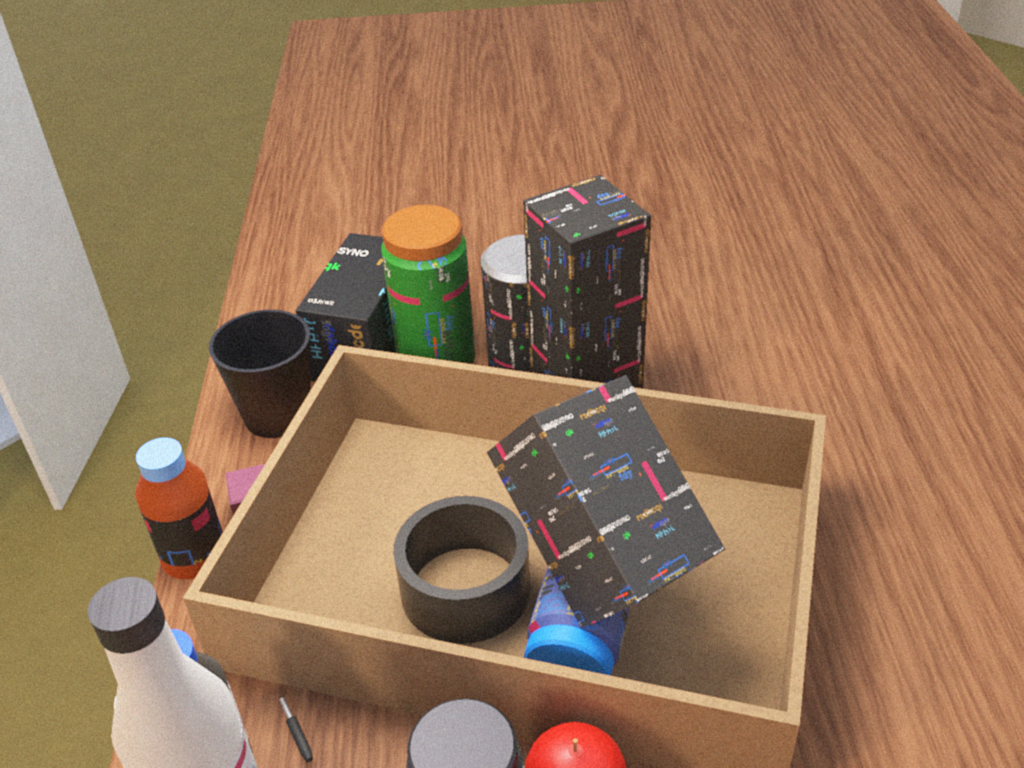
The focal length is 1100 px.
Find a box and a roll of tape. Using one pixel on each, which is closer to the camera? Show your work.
Box: pixel (604, 500), depth ≈ 64.4 cm
Roll of tape: pixel (458, 533), depth ≈ 79.4 cm
Depths: 64.4 < 79.4
Closer: box
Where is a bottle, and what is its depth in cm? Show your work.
Pixel: (176, 508)
Edges: (144, 520), (210, 495)
Size in the image = sqrt((210 - 144)^2 + (520 - 495)^2) = 71 px
Real size ≈ 4.7 cm
Depth = focal length * real size / size in the image = 1100 * 4.7 / 71 = 72.8 cm
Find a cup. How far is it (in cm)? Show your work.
Pixel: (259, 348)
Edges: (228, 391), (309, 351)
Size in the image = sqrt((309 - 228)^2 + (391 - 351)^2) = 90 px
Real size ≈ 7.2 cm
Depth = focal length * real size / size in the image = 1100 * 7.2 / 90 = 88.0 cm
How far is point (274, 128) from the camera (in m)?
1.33
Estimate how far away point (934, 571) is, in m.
0.78
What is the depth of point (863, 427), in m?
0.89
